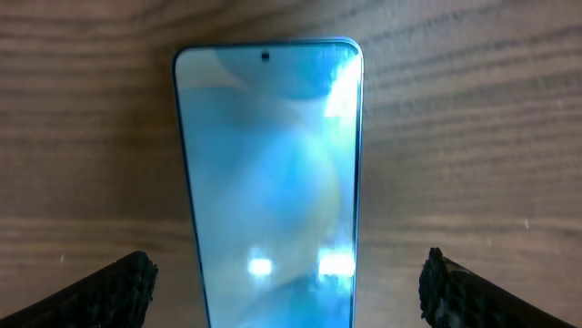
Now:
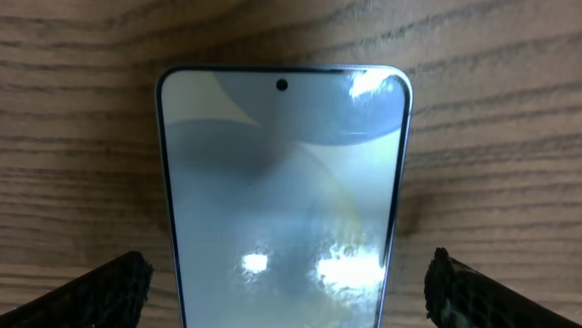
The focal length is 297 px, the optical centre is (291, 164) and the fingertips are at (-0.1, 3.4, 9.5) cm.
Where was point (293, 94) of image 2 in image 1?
[274, 63]
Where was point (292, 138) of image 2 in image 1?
[276, 99]
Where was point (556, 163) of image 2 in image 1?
[483, 111]
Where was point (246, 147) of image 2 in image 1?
[242, 108]
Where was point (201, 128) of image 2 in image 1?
[207, 94]
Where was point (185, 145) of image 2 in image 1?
[197, 113]
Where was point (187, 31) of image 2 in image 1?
[193, 21]
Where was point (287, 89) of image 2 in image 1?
[270, 60]
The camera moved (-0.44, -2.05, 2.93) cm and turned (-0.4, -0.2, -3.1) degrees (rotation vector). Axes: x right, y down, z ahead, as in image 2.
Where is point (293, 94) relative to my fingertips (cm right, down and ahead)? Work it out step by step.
Match in image 1: (274, 63)
Lens distortion: small
With the camera's turn undone = (274, 63) rotated by (0.4, 0.2, 3.1) degrees = (281, 60)
Shift in y = 60 - 94 = -34 px
Pixels from centre = 60 - 164 = -104 px
Depth = (focal length * move down - pixels from centre * move ahead) / shift = (297 * (-2.05) - (-104) * 2.93) / (-34) = (-608.85 - (-304.72)) / (-34) = -304.13 / (-34) = 8.9 cm
Right of the camera = (x - centre x) * depth / focal length = (293 - 291) * 8.9 / 297 = 0.1 cm
Down from the camera = (y - centre y) * depth / focal length = (94 - 164) * 8.9 / 297 = -2.1 cm
From the fingertips = (right, down, depth) - fingertips = (0.1, -2.1, 8.9) - (-0.1, 3.4, 9.5) = (0.2, -5.5, -0.6) cm
Between the fingers? no
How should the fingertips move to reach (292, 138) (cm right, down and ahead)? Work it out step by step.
Match in image 1: (276, 99)
Lens distortion: small
With the camera's turn undone = (276, 99) rotated by (0.4, 0.2, 3.1) degrees = (281, 96)
Shift in y = 96 - 138 = -42 px
Pixels from centre = 96 - 164 = -68 px
Depth = (focal length * move down - pixels from centre * move ahead) / shift = (297 * (-2.05) - (-68) * 2.93) / (-42) = (-608.85 - (-199.24)) / (-42) = -409.61 / (-42) = 9.8 cm
Right of the camera = (x - centre x) * depth / focal length = (292 - 291) * 9.8 / 297 = 0.0 cm
Down from the camera = (y - centre y) * depth / focal length = (138 - 164) * 9.8 / 297 = -0.9 cm
From the fingertips = (right, down, depth) - fingertips = (0.0, -0.9, 9.8) - (-0.1, 3.4, 9.5) = (0.1, -4.3, 0.3) cm
Between the fingers? no
